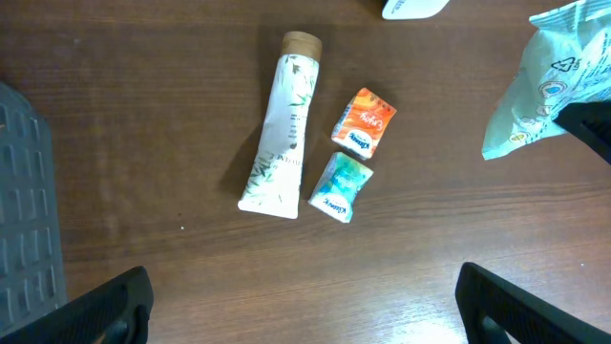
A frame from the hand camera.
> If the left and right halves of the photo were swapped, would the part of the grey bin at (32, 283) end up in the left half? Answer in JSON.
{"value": "no"}
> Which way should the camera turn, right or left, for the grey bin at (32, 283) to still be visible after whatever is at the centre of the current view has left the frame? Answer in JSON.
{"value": "left"}
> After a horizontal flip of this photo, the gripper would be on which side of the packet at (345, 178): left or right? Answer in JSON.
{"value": "right"}
